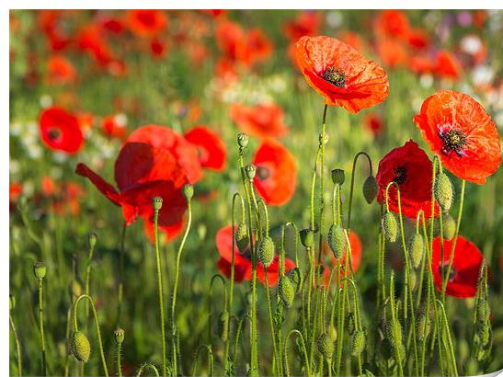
* **distance from camera to the seed pod at [444, 191]:** 71 centimeters
* **depth of the red poppy flower at [143, 183]:** 78 centimeters
* **spatial distance the seed pod at [444, 191] to the red poppy flower at [143, 183]:** 19 centimeters
* **distance camera to the surface at [120, 19]:** 116 centimeters
* **the surface at [459, 40] range from camera:** 113 centimeters
* **camera distance the surface at [217, 205] minus the surface at [267, 177]:** 23 centimeters
* **dist the surface at [267, 177] to the surface at [217, 205]:** 24 centimeters
